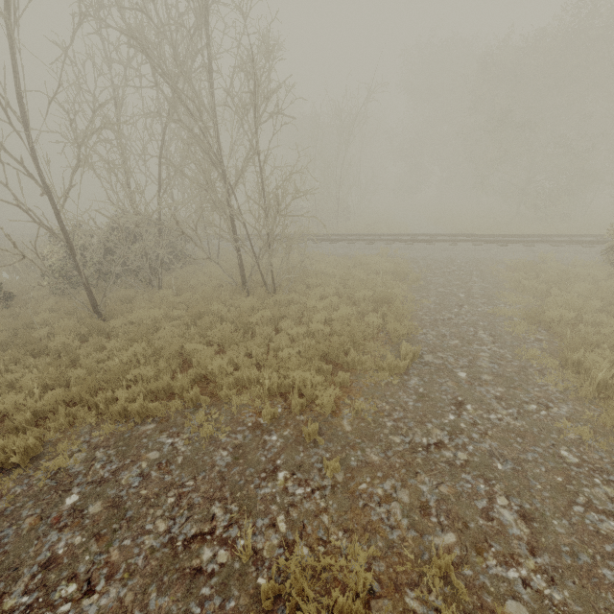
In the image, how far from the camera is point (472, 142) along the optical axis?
1038 inches

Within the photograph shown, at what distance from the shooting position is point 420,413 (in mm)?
5508

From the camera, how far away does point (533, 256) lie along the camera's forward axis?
42.3 ft

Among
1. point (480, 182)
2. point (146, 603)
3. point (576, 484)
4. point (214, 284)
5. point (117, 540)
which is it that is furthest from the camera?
point (480, 182)

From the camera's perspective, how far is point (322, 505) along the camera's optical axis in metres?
4.05

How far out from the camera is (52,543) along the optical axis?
3.83 m

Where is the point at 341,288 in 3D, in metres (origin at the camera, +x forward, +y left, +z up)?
(10.96, -1.22, 0.67)

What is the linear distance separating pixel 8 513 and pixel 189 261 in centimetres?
1231

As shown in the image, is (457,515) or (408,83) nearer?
(457,515)

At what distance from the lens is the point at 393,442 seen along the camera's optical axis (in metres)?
4.93

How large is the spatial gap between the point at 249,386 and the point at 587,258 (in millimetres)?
14014

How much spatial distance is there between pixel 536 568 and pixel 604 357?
505 cm

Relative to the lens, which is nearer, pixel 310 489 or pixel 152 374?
pixel 310 489

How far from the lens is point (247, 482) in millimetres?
4445

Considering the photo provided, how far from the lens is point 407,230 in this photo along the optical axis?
75.5 feet

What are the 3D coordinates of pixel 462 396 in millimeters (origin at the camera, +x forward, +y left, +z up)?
(5832, -2962, -1704)

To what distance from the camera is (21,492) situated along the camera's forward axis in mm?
4535

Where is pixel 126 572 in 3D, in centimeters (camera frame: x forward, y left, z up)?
(348, 205, -301)

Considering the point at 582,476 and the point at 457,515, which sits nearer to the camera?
the point at 457,515

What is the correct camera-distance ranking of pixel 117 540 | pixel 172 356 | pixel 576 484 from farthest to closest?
1. pixel 172 356
2. pixel 576 484
3. pixel 117 540

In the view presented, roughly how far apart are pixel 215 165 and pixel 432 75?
33.6 m
